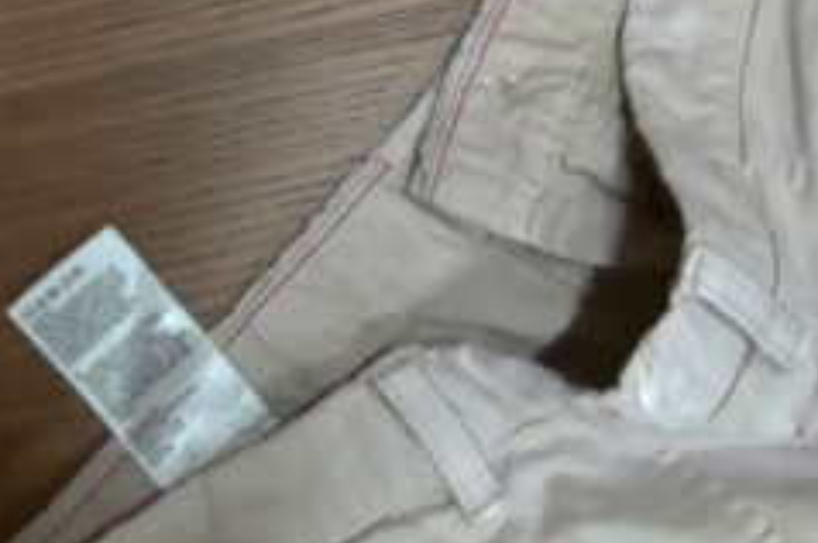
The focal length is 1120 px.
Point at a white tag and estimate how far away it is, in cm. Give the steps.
Pixel: (101, 317)
Edges: (55, 266), (218, 452)
Size in pixels = sqrt((218 - 55)^2 + (452 - 266)^2) = 247 px
Physical size ≈ 6.9 cm
Depth = focal length * physical size / size in pixels = 1120 * 6.9 / 247 = 31.3 cm
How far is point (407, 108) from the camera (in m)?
0.325
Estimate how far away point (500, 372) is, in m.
0.327
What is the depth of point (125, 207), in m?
0.312
